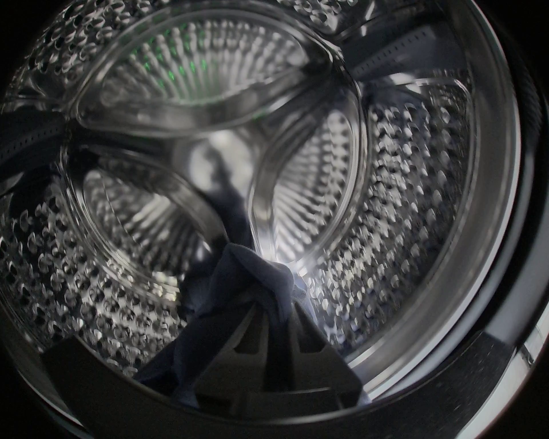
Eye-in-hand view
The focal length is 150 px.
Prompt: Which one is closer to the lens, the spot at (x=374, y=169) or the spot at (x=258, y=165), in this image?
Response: The spot at (x=258, y=165)

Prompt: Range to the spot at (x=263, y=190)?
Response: 18.9 centimeters

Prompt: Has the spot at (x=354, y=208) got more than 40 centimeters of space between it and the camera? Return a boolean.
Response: False

